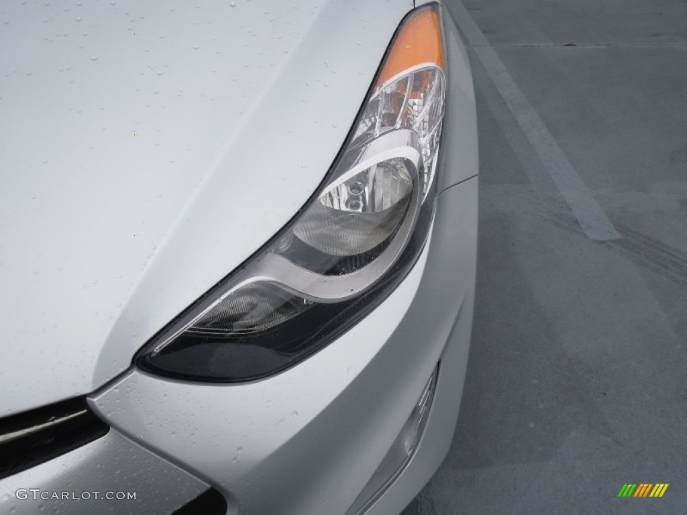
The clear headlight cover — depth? Approximately 4.6 ft.
